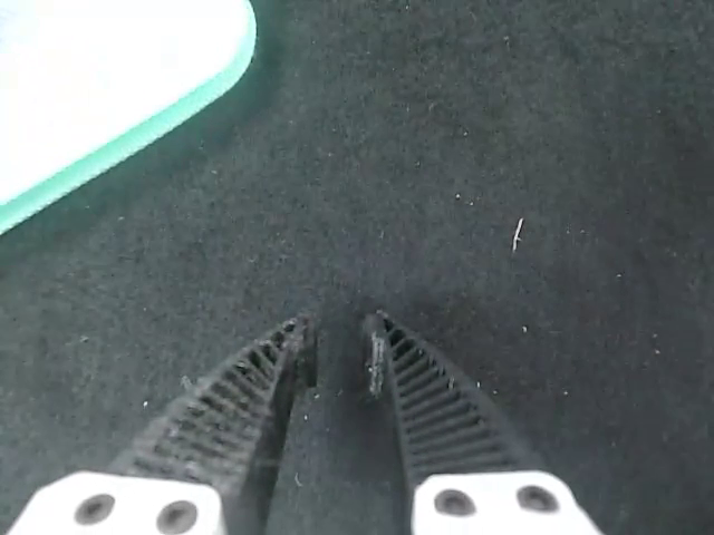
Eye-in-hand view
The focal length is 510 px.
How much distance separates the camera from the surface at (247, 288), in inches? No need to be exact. That's 6 inches.
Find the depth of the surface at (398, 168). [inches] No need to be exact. That's 6 inches.
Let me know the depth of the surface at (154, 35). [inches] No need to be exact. 6 inches from the camera.
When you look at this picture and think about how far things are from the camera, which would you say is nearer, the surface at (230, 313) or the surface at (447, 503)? It's the surface at (447, 503).
